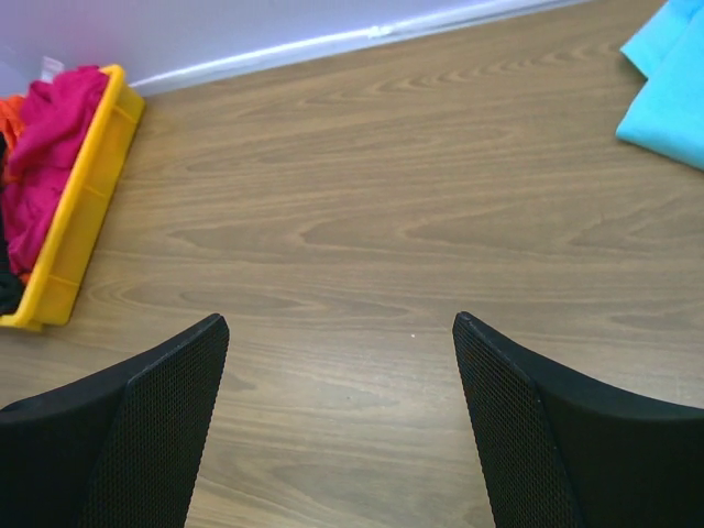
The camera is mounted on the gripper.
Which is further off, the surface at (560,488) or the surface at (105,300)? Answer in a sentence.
The surface at (105,300) is the more distant one.
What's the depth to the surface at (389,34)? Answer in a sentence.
Its depth is about 48.5 cm.
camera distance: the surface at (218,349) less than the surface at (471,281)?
yep
